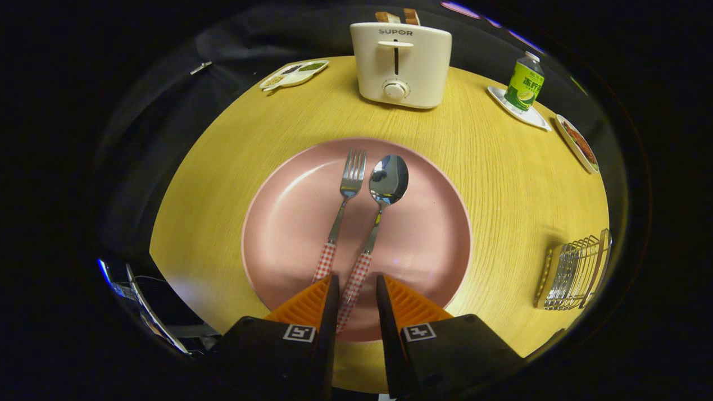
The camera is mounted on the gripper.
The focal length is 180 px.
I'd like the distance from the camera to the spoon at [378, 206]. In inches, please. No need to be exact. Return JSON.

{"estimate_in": 7}

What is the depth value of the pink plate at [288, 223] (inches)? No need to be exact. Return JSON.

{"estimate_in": 7}

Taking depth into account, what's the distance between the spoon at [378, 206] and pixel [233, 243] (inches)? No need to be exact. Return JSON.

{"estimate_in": 7}

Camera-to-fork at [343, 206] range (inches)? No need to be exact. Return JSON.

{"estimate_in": 7}

